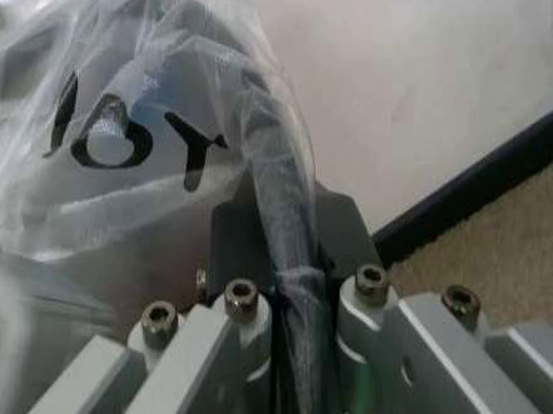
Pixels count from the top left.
Could you tell me how far apart the bag at (x=159, y=121) and the surface at (x=423, y=100) really are? Reply in plain English.
Answer:
Approximately 39.0 cm.
Depth estimate for the surface at (x=393, y=41), please. Reply in plain English.
Answer:
Its depth is about 41.8 cm.
What's the camera depth reading for the bag at (x=159, y=121)? Reply in plain English.
Answer:
It's roughly 12.7 cm from the lens.
Estimate how far from the lens the surface at (x=428, y=106) is. Reply in plain English.
Answer:
Approximately 46.2 cm.
Distance of the surface at (x=497, y=188) from the lens? Reply in plain English.
Answer:
Depth: 52.7 cm.
Camera distance of the surface at (x=423, y=100)? Reply in plain English.
Answer:
Close to 45.7 cm.
